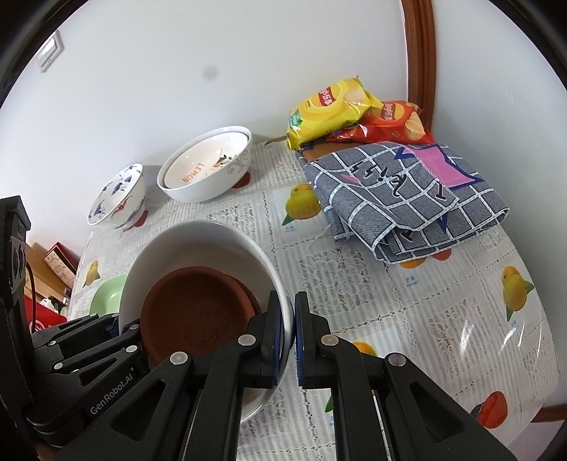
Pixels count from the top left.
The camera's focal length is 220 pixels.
Compute the depth difference, pixel [269, 55] minus pixel [133, 336]. Answer in inches. A rough figure will do. Leave out the unit.
9
Compute the depth difference, the folded grey checked cloth @ [407, 199] minus the bowl @ [199, 245]. Answer in inches. A rough figure will do. Leave out the unit.
5
Compute the depth difference, pixel [333, 215] minus pixel [261, 376]. Answer in inches. A rough figure will do. Leave out the unit.
8
Compute the depth difference, pixel [172, 210] minus pixel [265, 288]. Answer in inches. A rough figure will do. Leave out the unit.
10
Distance from the bowl @ [199, 245] to the folded grey checked cloth @ [407, 199] in inches? A rough figure will do. Leave out the unit.
10
